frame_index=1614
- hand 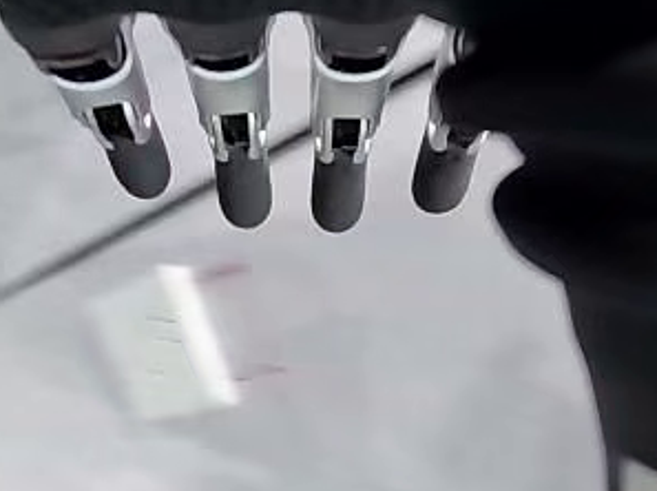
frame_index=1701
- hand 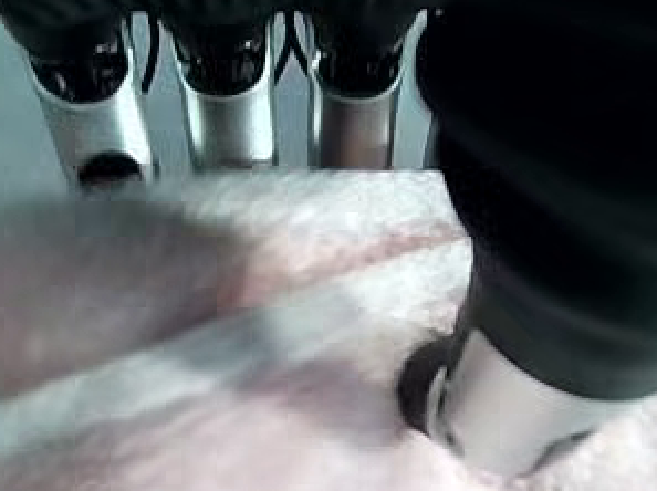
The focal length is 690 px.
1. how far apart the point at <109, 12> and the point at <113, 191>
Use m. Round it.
0.07 meters
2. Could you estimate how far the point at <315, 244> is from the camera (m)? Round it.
0.13 meters
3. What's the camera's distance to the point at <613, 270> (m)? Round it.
0.07 meters
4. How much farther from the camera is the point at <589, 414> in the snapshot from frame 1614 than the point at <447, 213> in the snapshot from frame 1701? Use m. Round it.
0.14 meters
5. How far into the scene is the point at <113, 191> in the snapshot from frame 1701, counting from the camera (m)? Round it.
0.15 meters
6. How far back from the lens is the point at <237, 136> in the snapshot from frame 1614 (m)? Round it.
0.16 meters
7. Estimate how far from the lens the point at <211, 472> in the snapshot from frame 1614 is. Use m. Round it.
0.41 meters
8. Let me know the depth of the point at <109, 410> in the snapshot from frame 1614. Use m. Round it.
0.46 meters
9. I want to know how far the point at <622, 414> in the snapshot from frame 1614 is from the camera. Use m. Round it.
0.07 meters
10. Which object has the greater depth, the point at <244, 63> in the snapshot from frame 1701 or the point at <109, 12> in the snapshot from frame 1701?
The point at <244, 63> in the snapshot from frame 1701
